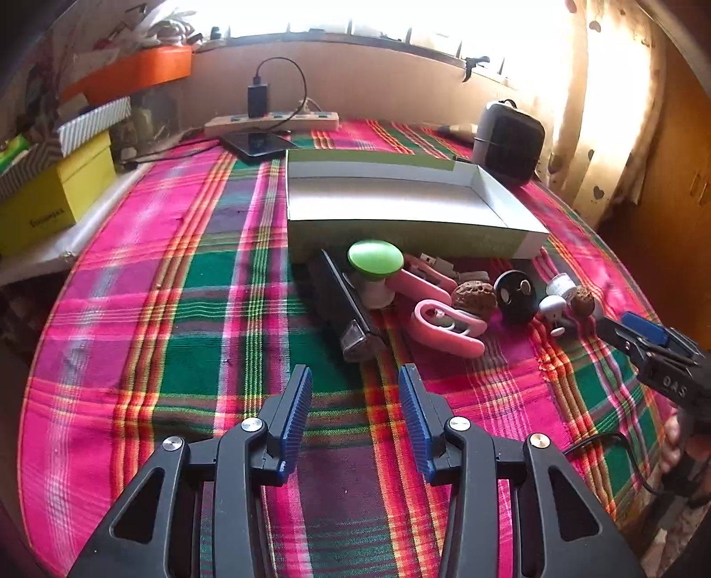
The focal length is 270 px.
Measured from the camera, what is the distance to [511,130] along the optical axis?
1.014 feet

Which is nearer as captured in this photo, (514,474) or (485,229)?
(514,474)

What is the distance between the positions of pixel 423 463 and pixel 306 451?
63 mm

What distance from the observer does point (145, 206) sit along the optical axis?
8.86 inches

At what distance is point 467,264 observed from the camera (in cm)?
21.3

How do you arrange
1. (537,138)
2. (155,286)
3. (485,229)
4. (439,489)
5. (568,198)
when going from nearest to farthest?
(439,489), (155,286), (485,229), (537,138), (568,198)

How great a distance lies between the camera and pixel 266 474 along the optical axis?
0.207 feet

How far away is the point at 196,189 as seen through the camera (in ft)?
0.825

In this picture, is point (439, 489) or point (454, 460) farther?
point (439, 489)

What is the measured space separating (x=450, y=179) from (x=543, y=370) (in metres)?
0.258

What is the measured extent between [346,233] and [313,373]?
92 millimetres

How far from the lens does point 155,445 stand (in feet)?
0.319

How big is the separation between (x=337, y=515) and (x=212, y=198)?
284 millimetres

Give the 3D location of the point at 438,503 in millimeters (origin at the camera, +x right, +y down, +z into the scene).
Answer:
(39, 95, 99)

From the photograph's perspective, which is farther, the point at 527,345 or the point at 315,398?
the point at 527,345

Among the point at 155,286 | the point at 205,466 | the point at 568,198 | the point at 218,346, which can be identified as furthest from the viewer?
the point at 568,198

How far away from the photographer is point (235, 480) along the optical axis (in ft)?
0.174

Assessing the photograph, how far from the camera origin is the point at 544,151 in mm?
468

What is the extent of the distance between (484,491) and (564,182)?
71.4 centimetres

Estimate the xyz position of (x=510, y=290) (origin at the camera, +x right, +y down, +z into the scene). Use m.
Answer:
(0.112, -0.009, 0.175)

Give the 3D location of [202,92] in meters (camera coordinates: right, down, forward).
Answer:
(-0.347, -0.478, 0.412)

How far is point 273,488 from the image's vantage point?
0.098 m

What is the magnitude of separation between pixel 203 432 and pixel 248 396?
0.101 ft
